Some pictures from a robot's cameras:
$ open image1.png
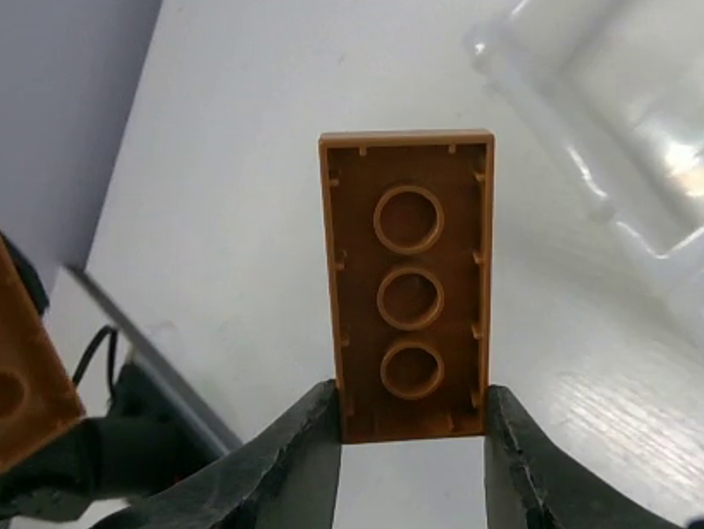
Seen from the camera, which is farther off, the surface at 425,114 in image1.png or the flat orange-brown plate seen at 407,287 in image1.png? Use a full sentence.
Between the surface at 425,114 in image1.png and the flat orange-brown plate seen at 407,287 in image1.png, the one lying at greater depth is the surface at 425,114 in image1.png.
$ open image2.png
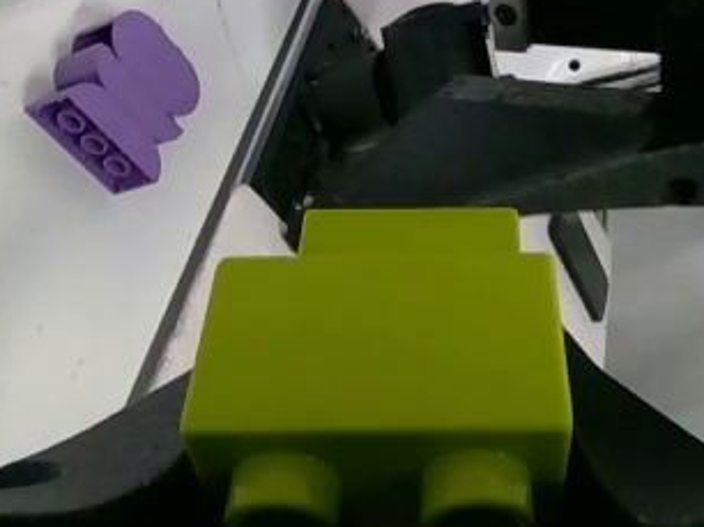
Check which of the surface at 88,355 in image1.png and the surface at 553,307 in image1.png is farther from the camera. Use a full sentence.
Depth comparison of the surface at 88,355 in image1.png and the surface at 553,307 in image1.png: the farther is the surface at 88,355 in image1.png.
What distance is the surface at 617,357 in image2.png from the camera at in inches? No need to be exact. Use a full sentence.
The depth of the surface at 617,357 in image2.png is 59 in.
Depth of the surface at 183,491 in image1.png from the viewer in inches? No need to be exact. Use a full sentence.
Along the camera's viewing axis, the surface at 183,491 in image1.png is 3 in out.
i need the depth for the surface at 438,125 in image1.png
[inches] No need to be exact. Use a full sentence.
The photo places the surface at 438,125 in image1.png at a depth of 15 in.
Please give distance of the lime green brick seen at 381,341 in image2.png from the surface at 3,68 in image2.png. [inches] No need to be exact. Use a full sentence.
The surface at 3,68 in image2.png lies at a distance from the lime green brick seen at 381,341 in image2.png of about 16 in.
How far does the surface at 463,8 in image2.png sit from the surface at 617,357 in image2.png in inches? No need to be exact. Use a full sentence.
The surface at 617,357 in image2.png and the surface at 463,8 in image2.png sit about 43 in from each other.
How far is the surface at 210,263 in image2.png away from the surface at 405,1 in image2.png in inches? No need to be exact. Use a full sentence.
From the surface at 210,263 in image2.png to the surface at 405,1 in image2.png it is 14 in.
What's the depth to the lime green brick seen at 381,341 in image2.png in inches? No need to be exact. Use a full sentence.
The range from the camera to the lime green brick seen at 381,341 in image2.png is 3 in.
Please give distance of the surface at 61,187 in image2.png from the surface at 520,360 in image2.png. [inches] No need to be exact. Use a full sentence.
The straight-line distance between the surface at 61,187 in image2.png and the surface at 520,360 in image2.png is 16 in.
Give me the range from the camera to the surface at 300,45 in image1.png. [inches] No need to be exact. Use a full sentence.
Relative to the camera, the surface at 300,45 in image1.png sits at a depth of 20 in.
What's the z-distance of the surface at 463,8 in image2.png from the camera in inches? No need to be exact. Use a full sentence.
In camera coordinates, the surface at 463,8 in image2.png has a depth of 21 in.
